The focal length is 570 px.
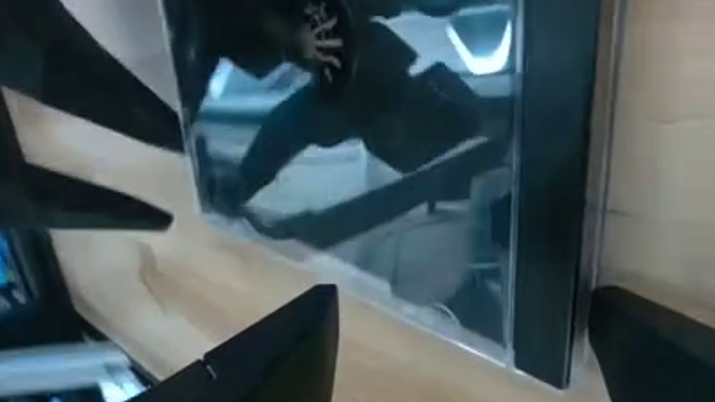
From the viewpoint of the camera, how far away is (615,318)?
9.0cm

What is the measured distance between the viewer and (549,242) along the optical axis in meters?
0.096

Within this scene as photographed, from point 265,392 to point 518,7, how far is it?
0.216 ft

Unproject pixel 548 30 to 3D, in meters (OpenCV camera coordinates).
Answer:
(0.029, -0.026, 0.085)

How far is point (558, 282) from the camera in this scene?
97mm

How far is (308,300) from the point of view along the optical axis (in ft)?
0.322

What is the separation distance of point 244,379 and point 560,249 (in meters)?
0.056

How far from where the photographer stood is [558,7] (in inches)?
3.24

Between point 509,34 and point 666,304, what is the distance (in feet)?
0.166

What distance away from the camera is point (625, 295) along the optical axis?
0.300 feet

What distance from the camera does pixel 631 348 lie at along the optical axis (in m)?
0.085

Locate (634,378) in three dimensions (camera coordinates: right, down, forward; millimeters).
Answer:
(43, 28, 84)

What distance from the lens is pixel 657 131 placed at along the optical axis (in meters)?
0.082

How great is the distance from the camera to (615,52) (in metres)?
0.082

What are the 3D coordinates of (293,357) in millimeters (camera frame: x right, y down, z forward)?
(-8, 21, 79)
